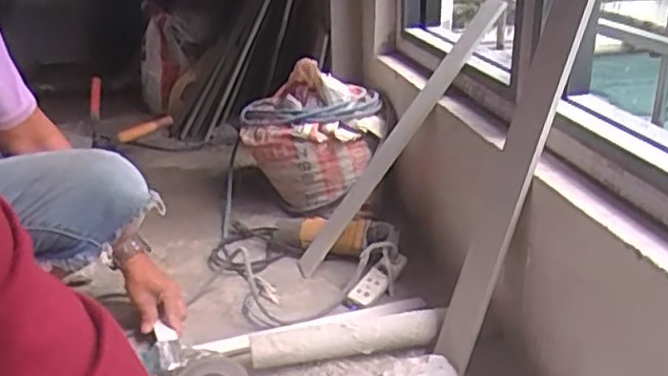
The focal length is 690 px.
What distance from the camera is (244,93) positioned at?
5.602 feet

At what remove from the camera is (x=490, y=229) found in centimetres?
102.7

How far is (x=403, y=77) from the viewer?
1.278 metres

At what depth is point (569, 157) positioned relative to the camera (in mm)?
849

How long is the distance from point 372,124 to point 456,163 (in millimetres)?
253

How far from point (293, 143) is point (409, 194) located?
244 mm

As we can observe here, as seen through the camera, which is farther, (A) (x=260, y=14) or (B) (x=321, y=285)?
(A) (x=260, y=14)

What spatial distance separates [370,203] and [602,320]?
1.931 ft

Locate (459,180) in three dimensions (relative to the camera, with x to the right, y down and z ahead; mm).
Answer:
(199, -11, 1094)

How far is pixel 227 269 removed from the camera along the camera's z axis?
125.2cm

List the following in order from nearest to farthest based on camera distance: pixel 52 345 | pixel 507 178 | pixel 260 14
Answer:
pixel 52 345, pixel 507 178, pixel 260 14

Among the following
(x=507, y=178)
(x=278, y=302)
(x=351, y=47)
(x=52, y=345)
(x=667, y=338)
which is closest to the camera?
(x=52, y=345)

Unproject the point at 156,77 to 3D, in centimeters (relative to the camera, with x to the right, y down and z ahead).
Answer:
(-49.4, -30.8, 192.0)

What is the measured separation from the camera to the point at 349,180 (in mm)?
1331

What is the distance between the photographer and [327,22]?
4.753ft

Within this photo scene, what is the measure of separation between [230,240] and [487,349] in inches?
22.09

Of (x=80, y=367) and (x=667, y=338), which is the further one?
(x=667, y=338)

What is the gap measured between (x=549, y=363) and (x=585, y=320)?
0.362 feet

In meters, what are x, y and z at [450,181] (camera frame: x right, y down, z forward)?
(0.190, -0.010, 1.120)

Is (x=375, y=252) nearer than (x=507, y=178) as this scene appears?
No

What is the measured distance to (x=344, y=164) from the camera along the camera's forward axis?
1323mm

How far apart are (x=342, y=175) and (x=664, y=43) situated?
49.48 inches

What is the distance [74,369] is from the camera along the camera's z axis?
0.824 ft
